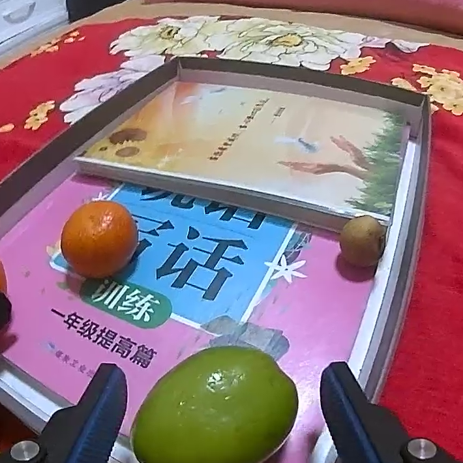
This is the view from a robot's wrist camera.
Input: Which way, left or right in the image, would the orange at (98,238) be shoved if the green fruit at (218,415) were pushed straight into it?
[a] left
[b] right
Output: a
Input: Does moving the orange at (98,238) a short way to the right in the image take it farther from the green fruit at (218,415)?
[a] yes
[b] no
Output: b
Input: If a sensor reports each object's distance from the lens in meters, which reading would be lower, the orange at (98,238) or the green fruit at (218,415)?
[a] the orange
[b] the green fruit
Output: b
